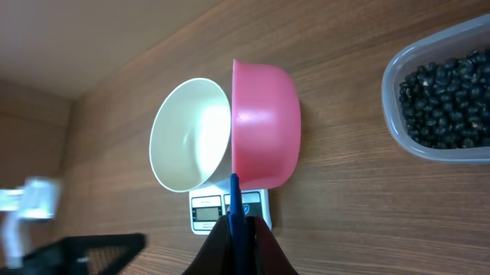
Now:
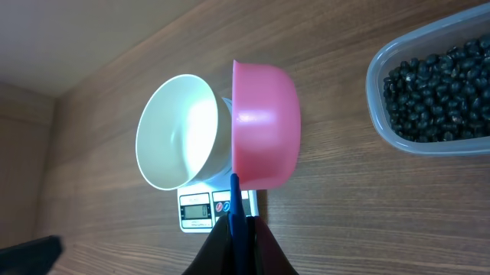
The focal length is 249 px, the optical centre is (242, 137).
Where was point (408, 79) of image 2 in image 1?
[425, 83]
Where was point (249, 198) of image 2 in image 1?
[261, 202]
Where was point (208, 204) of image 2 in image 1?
[220, 206]
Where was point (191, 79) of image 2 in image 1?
[204, 83]
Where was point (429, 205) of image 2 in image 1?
[447, 213]
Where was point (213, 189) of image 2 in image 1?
[224, 192]
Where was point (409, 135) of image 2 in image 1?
[426, 141]
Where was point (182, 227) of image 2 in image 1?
[194, 229]
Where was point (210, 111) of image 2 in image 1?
[223, 114]
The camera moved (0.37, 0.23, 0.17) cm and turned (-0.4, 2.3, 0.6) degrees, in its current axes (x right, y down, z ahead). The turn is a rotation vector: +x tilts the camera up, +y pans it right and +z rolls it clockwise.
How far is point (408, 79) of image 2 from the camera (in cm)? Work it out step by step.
Same point in image 1: (425, 83)
Lens distortion: small
Without the rotation = (425, 83) rotated by (0.4, -2.3, -0.6) degrees = (410, 81)
Parallax in x = 410 - 408 = 2 px, too small to triangulate
Depth by eye: about 24.8 cm
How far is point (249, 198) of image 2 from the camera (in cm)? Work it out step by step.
Same point in image 1: (261, 202)
Lens distortion: small
Without the rotation = (261, 202) rotated by (0.4, -2.3, -0.6) degrees = (252, 200)
Parallax in x = 252 - 249 = 3 px, too small to triangulate
Depth by eye: about 35.2 cm
